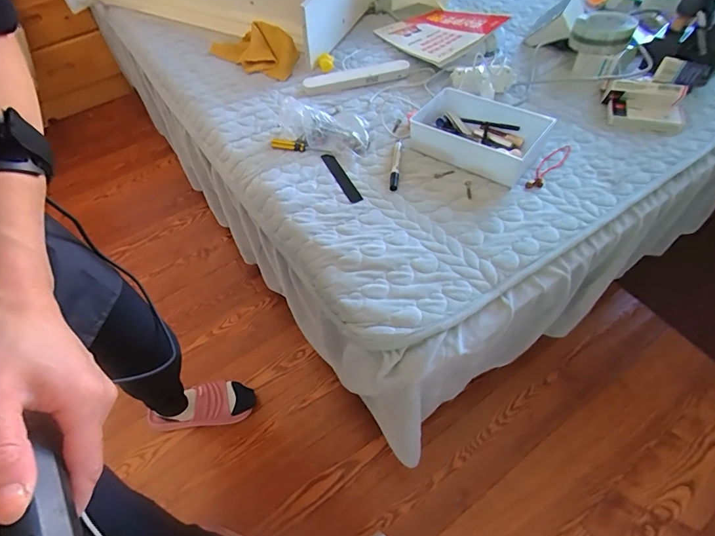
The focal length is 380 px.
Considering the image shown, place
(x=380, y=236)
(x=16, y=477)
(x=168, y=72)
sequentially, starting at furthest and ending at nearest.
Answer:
(x=168, y=72), (x=380, y=236), (x=16, y=477)

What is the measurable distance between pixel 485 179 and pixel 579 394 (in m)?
0.607

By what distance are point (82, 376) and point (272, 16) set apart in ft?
3.594

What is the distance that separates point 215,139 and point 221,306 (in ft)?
1.504

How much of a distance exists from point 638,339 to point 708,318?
0.700 ft

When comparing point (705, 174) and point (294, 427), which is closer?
point (705, 174)

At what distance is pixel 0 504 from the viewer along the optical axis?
16.9cm

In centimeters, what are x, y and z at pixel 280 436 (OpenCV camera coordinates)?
(-18.2, 39.6, 88.2)

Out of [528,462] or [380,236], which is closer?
[380,236]

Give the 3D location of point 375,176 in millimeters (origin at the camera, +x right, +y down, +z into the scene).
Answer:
(34, -169, 714)

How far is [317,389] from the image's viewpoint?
933mm

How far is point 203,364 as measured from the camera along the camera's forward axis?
3.189ft

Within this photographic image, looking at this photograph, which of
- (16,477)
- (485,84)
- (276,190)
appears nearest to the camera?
(16,477)

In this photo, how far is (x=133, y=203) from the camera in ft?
4.237

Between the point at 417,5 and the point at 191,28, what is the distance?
2.032ft

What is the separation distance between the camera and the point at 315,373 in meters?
0.954

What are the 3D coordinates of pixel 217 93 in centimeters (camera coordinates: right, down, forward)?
(-31.4, -39.2, 86.1)

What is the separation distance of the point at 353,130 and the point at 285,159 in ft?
0.476

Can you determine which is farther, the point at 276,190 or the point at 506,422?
the point at 506,422

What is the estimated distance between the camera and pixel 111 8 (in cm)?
111.3

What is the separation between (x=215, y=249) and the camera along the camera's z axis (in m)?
1.155

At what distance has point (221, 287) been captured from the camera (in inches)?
42.54

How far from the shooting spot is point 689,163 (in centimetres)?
69.1
